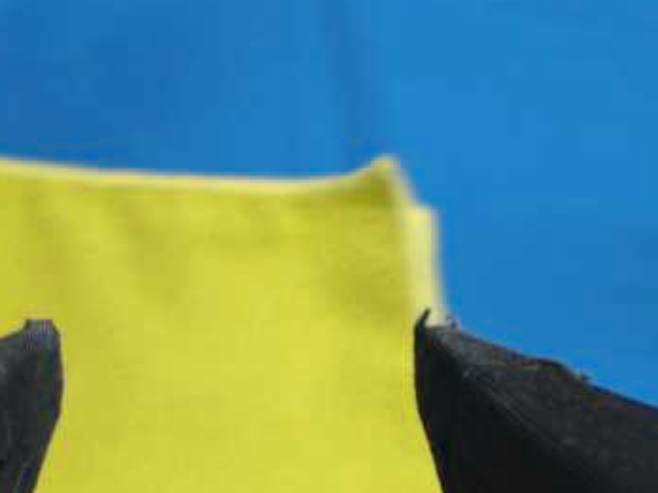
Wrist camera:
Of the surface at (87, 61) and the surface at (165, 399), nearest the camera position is the surface at (165, 399).
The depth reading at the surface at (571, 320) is 368 millimeters.
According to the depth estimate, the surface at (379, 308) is 354 millimeters from the camera.
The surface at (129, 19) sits 422 millimeters from the camera.
